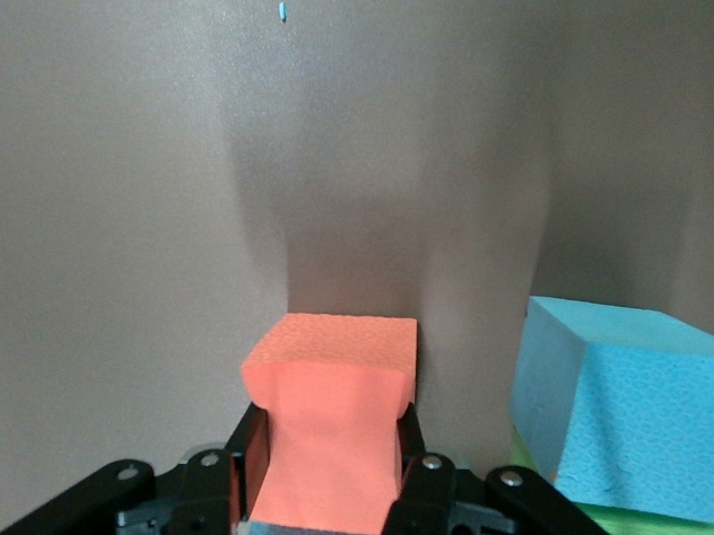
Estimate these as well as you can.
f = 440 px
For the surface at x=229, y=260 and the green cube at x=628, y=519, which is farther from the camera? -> the surface at x=229, y=260
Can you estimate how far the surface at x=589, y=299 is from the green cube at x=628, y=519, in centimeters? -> They're about 8.7 centimeters apart.
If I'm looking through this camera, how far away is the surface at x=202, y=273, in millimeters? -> Somewhere near 196 millimeters.
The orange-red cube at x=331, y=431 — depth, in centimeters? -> Roughly 14.3 centimeters.
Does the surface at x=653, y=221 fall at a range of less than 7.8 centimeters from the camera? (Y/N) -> N
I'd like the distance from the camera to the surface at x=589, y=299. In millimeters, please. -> About 195 millimeters.
